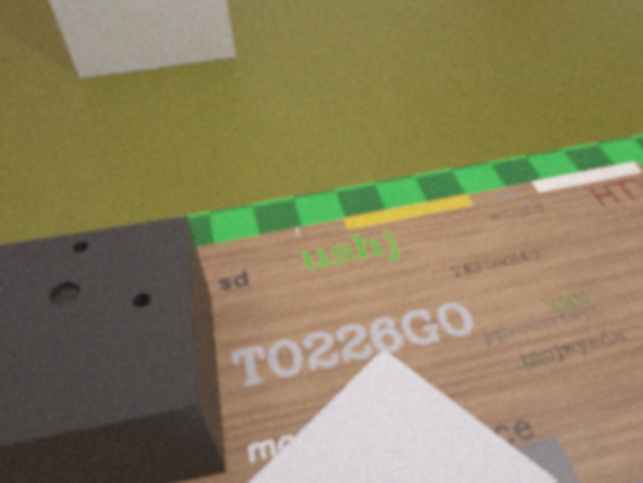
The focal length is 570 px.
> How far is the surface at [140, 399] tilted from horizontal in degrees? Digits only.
0
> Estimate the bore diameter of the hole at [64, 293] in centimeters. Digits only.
1.1
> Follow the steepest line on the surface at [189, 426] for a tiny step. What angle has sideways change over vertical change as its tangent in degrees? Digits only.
0
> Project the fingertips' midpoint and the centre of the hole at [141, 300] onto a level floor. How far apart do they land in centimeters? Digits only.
11.8
